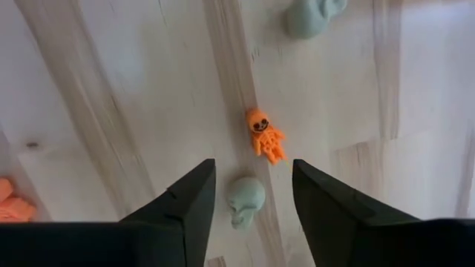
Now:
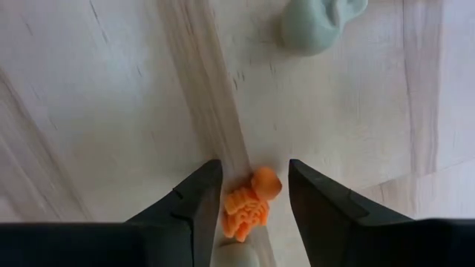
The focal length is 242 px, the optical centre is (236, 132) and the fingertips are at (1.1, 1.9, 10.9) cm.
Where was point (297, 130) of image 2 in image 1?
[296, 99]
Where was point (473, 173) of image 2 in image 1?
[424, 141]
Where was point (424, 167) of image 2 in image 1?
[389, 133]
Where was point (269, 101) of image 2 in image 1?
[276, 73]
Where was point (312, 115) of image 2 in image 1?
[307, 87]
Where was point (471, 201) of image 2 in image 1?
[425, 163]
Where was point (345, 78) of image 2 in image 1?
[331, 59]
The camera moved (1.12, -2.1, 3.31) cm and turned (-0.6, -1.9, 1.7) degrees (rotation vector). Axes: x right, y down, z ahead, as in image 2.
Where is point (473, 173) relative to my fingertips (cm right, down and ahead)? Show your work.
Same point in image 1: (424, 141)
Lens distortion: small
Without the rotation = (424, 141) rotated by (0.6, 1.9, -1.7) degrees = (437, 133)
Disparity in y = 133 - 173 = -40 px
Pixels from centre = 133 - 132 = 1 px
Depth = (focal length * move down - pixels from centre * move ahead) / disparity = (242 * (-2.1) - 1 * 3.31) / (-40) = (-508.2 - 3.31) / (-40) = -511.51 / (-40) = 12.8 cm
Right of the camera ~ 12.7 cm
Down from the camera ~ 2.2 cm
Offset = (right, down, depth) - fingertips = (12.7, 2.2, 12.8) - (1.1, 1.9, 10.9) = (11.6, 0.3, 1.9) cm
Between the fingers? no
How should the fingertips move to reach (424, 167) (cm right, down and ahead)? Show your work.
Same point in image 1: (389, 133)
Lens distortion: small
Without the rotation = (389, 133) rotated by (0.6, 1.9, -1.7) degrees = (400, 126)
Disparity in y = 126 - 167 = -41 px
Pixels from centre = 126 - 132 = -6 px
Depth = (focal length * move down - pixels from centre * move ahead) / disparity = (242 * (-2.1) - (-6) * 3.31) / (-41) = (-508.2 - (-19.86)) / (-41) = -488.34 / (-41) = 11.9 cm
Right of the camera ~ 9.4 cm
Down from the camera ~ 1.8 cm
Offset = (right, down, depth) - fingertips = (9.4, 1.8, 11.9) - (1.1, 1.9, 10.9) = (8.3, -0.1, 1.0) cm
Between the fingers? no
